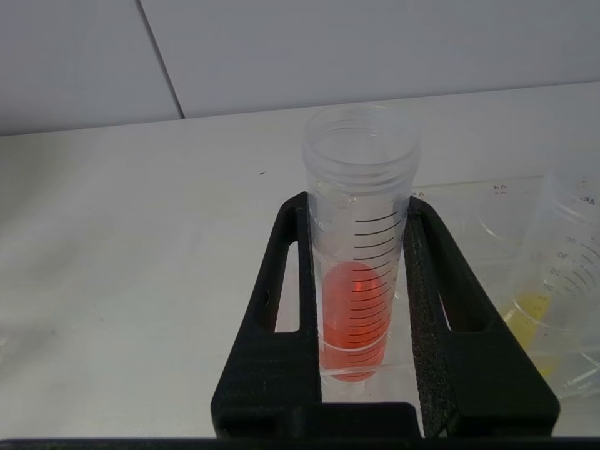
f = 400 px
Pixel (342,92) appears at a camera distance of 14.0 in.
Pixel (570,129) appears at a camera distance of 12.3 in.
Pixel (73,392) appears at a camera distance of 8.7 in.
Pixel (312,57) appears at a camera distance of 13.0 in.
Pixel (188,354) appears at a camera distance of 8.9 in.
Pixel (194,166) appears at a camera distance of 12.9 in.
